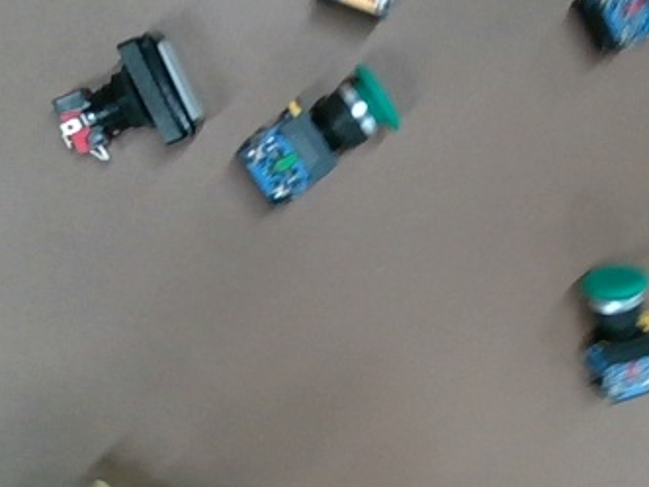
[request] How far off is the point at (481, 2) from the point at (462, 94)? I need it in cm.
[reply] Best guess: 4.9 cm.
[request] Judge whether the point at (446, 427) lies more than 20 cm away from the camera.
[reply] yes
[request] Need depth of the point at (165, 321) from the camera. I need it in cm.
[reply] 41.2 cm.
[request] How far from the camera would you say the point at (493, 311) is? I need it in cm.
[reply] Maybe 44.0 cm.
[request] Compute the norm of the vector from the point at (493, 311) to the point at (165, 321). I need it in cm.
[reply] I get 18.6 cm.
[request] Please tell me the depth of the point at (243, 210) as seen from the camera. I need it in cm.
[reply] About 40.4 cm.
